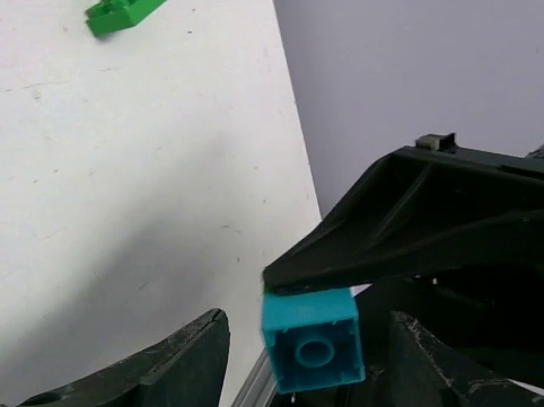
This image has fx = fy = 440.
> If this image were mirrored left-to-right, would the green lego at (122, 17) then be to the right or left of the blue brick at (310, 330)?
Right
> Suppose a sound pulse were emitted from the camera. Which would it hit later, the green lego at (122, 17) or the blue brick at (310, 330)?
The green lego
> With scissors working down from the picture's top, which of the green lego at (122, 17) or the blue brick at (310, 330) do they reach first?
The green lego
> In a horizontally flipped copy of this photo, which side of the blue brick at (310, 330) would the green lego at (122, 17) be on: left or right?
Right
